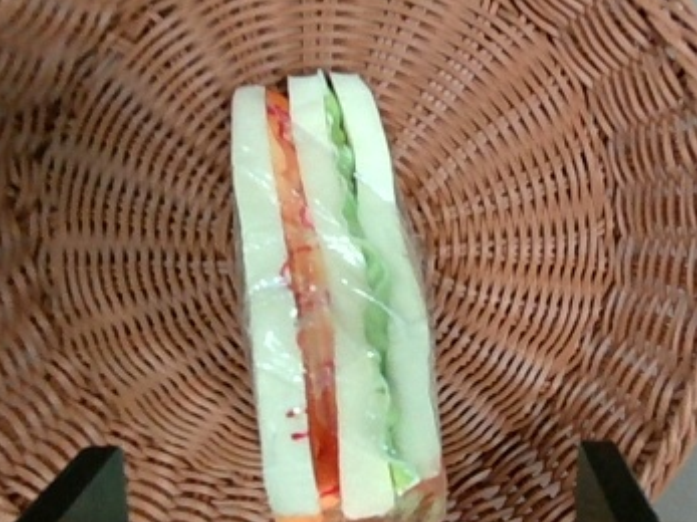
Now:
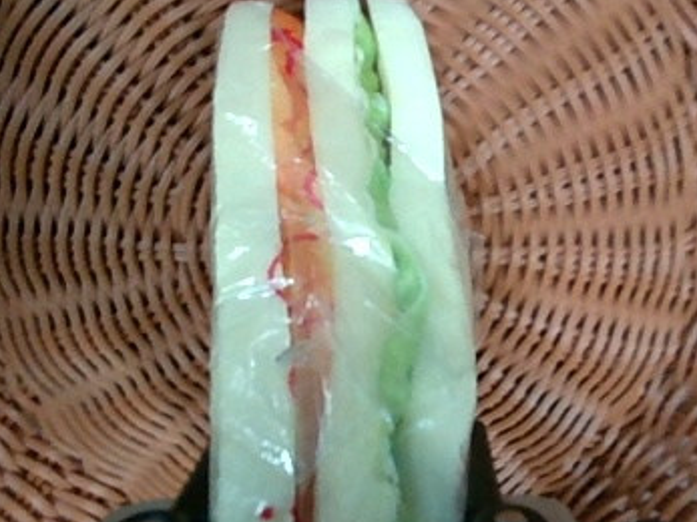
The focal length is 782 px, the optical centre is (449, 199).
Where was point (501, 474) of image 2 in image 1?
[476, 418]
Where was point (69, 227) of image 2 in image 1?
[136, 256]
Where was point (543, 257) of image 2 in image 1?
[492, 248]
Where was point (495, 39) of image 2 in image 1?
[442, 92]
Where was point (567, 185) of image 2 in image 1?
[505, 194]
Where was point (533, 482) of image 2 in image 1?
[502, 423]
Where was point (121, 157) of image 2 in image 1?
[173, 200]
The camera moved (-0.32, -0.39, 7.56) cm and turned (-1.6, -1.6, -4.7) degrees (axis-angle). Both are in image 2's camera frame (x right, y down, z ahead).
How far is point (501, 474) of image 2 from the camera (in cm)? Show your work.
Match in image 1: (476, 418)
Lens distortion: small
With the camera's turn undone = (476, 418) rotated by (1.6, 1.6, 4.7) degrees = (481, 397)
Disparity in y = 397 − 474 = -77 px
Pixels from centre = 397 − 199 = 198 px
Depth = (focal length × move down − pixels from centre × move ahead) ÷ disparity = (782 × (-0.39) − 198 × 7.56) ÷ (-77) = (-304.98 − 1496.88) ÷ (-77) = -1801.86 ÷ (-77) = 23.4 cm
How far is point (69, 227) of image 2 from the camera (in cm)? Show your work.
Match in image 1: (136, 256)
Lens distortion: small
With the camera's turn undone = (136, 256) rotated by (1.6, 1.6, 4.7) degrees = (159, 209)
Disparity in x = 159 − 69 = 90 px
Pixels from centre = 159 − 449 = -290 px
Depth = (focal length × move right − pixels from centre × move ahead) ÷ disparity = (782 × (-0.32) − (-290) × 7.56) ÷ 90 = (-250.24 − (-2192.4)) ÷ 90 = 1942.16 ÷ 90 = 21.6 cm
